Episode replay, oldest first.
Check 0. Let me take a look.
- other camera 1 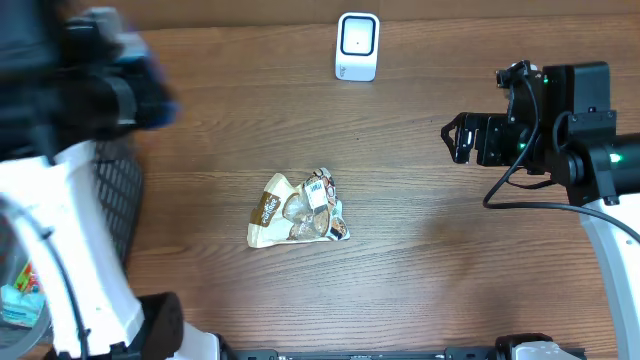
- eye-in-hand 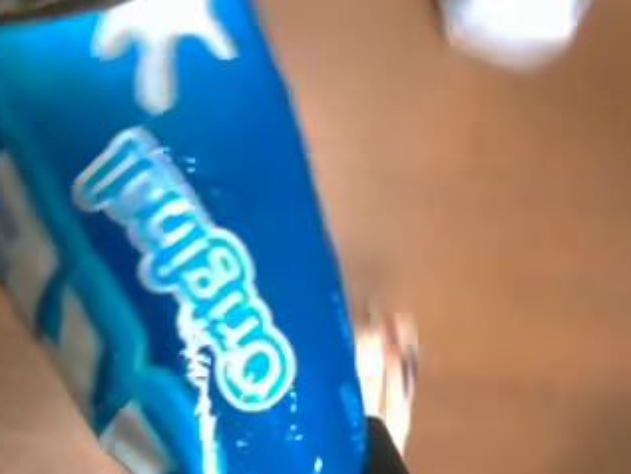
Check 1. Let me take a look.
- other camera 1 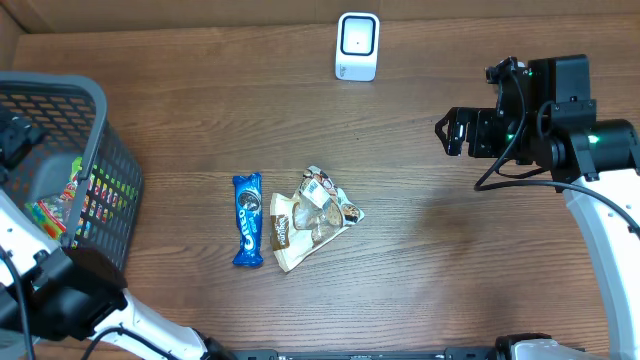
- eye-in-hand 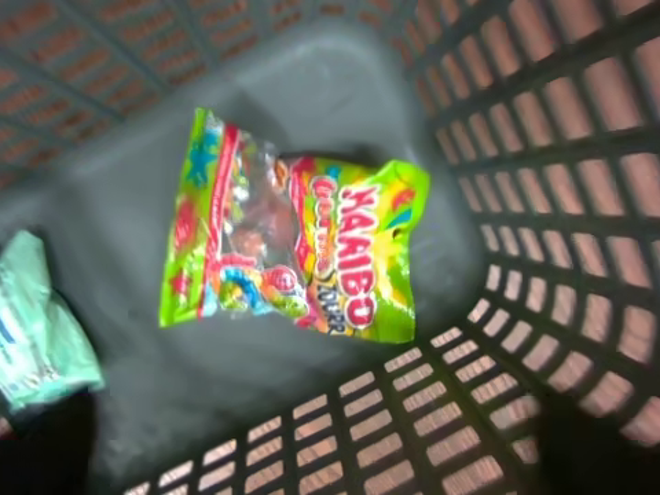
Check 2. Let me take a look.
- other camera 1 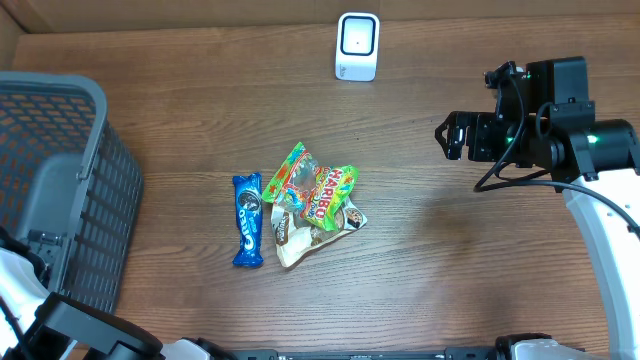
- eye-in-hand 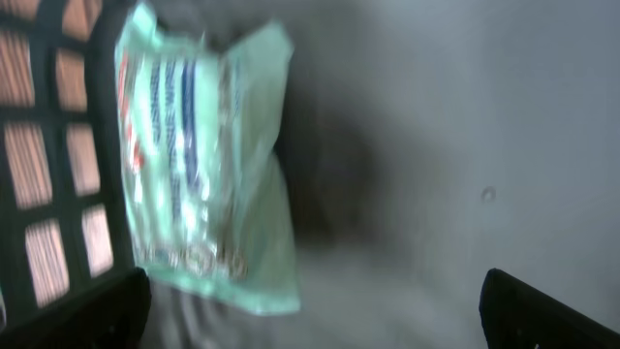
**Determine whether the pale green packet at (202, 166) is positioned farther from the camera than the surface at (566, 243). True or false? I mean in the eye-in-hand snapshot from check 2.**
false

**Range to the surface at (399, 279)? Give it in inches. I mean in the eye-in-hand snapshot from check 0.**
20.5

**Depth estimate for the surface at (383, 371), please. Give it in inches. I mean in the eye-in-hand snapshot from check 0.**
18.0

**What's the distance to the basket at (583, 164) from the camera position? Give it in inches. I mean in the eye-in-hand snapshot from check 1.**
7.3

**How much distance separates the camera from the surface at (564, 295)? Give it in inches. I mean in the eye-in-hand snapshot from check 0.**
22.7

